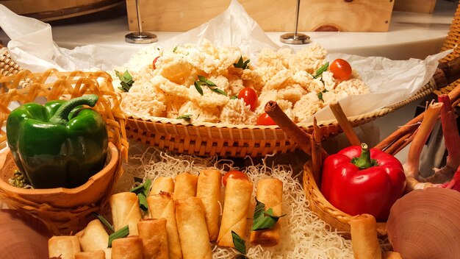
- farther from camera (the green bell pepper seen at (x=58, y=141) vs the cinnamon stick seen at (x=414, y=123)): the cinnamon stick
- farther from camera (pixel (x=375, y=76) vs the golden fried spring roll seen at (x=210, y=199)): pixel (x=375, y=76)
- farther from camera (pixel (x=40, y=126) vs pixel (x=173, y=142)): pixel (x=173, y=142)
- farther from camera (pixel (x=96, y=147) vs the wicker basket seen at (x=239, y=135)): the wicker basket seen at (x=239, y=135)
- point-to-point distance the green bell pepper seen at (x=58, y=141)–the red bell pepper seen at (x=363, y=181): 28.8 cm
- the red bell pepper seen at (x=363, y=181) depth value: 52.5 cm
